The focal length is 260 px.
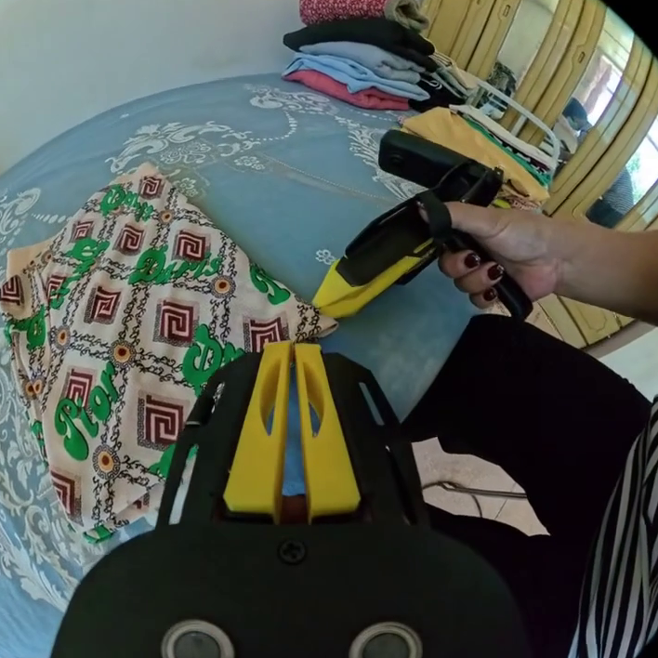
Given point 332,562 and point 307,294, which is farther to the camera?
point 307,294

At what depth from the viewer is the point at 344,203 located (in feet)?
1.15

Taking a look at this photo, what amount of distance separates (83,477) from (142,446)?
0.06m

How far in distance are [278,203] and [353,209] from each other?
0.10m

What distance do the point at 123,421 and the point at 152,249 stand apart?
0.17 m

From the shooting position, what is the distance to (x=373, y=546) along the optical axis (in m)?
0.04

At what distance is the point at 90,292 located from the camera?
18.5cm

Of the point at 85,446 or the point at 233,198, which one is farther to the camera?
the point at 233,198

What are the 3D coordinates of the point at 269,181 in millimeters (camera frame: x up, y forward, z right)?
(211, 335, -78)

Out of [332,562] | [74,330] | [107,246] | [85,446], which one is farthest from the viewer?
[107,246]

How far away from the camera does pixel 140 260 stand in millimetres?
216

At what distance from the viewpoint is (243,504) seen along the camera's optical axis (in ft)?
0.18

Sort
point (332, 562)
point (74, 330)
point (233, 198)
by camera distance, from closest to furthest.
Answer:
point (332, 562)
point (74, 330)
point (233, 198)

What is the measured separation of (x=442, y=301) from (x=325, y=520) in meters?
0.30

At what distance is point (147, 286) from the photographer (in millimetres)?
206

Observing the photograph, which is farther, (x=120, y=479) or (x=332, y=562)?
(x=120, y=479)

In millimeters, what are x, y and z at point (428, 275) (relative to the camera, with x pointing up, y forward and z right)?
(68, 316, 125)

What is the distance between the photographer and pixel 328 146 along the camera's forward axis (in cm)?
42.5

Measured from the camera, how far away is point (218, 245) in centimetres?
24.6

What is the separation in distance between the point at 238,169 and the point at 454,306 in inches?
13.86

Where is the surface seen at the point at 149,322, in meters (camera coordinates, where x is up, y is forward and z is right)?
(0.009, 0.192, -0.154)

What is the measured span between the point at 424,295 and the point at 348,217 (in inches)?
5.62

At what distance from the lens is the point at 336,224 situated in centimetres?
32.4
